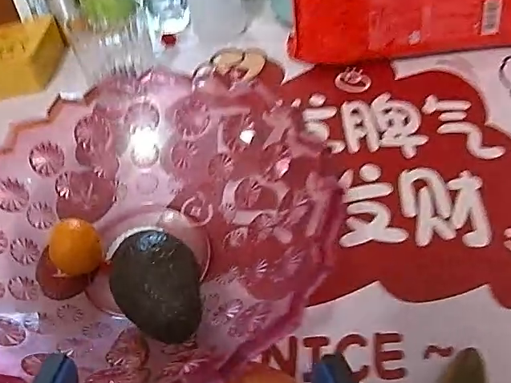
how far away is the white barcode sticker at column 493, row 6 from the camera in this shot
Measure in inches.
16.0 in
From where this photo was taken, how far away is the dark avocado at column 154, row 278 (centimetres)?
28.7 cm
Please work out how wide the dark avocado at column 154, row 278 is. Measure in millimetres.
55 mm
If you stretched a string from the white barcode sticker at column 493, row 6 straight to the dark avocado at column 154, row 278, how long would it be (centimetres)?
44.9 cm
